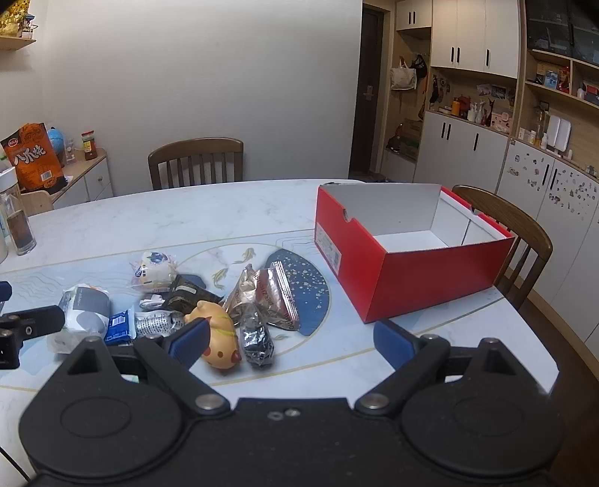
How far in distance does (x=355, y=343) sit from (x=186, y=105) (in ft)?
4.119

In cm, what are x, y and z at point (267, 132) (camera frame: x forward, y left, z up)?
(128.5, 13.1, 61.2)

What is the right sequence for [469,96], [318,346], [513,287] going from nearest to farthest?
[318,346] → [513,287] → [469,96]

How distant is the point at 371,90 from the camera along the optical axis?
9.050 ft

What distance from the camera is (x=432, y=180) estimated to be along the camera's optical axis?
236.7 centimetres

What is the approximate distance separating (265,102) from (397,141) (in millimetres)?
2117

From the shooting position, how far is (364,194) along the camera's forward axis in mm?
480

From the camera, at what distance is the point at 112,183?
116.7cm

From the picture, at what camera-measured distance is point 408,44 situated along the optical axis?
2315 mm

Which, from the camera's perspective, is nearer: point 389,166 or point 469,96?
point 469,96

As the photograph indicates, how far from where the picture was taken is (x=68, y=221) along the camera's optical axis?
0.549m

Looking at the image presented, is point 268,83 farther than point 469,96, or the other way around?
point 469,96

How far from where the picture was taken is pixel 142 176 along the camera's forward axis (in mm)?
1207

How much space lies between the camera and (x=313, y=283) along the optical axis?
1.356ft

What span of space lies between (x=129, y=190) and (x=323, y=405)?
148.4cm

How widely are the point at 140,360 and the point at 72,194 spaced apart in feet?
3.376

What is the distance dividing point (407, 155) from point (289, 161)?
6.093ft

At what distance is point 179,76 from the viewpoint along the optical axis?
100.1 centimetres

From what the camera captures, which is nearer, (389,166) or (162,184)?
(162,184)

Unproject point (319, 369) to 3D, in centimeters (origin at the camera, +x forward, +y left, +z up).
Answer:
(28.8, -2.8, -12.5)

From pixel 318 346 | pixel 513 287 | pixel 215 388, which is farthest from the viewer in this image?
pixel 513 287

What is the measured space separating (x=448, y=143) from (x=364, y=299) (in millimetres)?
2386

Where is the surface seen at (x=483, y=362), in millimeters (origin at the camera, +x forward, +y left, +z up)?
(67, -59, -33)
